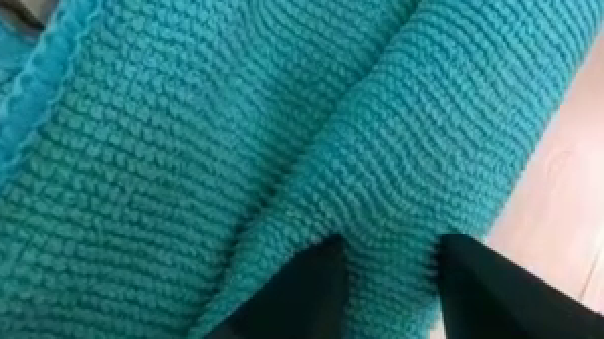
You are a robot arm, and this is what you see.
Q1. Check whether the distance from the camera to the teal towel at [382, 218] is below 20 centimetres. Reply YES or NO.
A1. YES

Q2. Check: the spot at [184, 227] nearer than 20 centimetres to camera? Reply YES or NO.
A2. YES

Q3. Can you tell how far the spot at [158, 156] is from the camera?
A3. 10.6 centimetres

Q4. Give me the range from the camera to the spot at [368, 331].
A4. 10.7 centimetres

